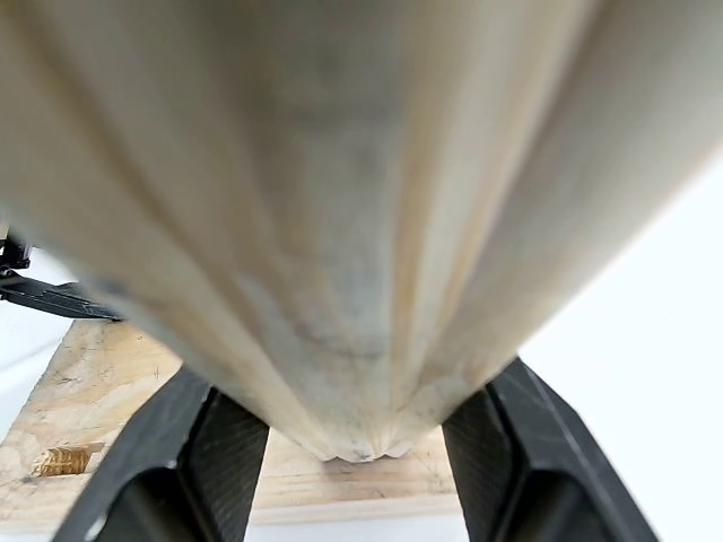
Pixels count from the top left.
The camera sees the spot at x=157, y=85 at a depth of 3 cm.
The estimated depth of the spot at x=44, y=298 from the camera is 20 cm.
Measured from the camera, the spot at x=16, y=49 is 3 cm away.
From where the picture was taken, the spot at x=545, y=156 is about 4 cm away.
The camera sees the spot at x=109, y=242 at a depth of 4 cm.
The spot at x=270, y=259 sits 5 cm from the camera.
A string stretched from the spot at x=44, y=298 to the spot at x=270, y=259 would measure 23 cm.
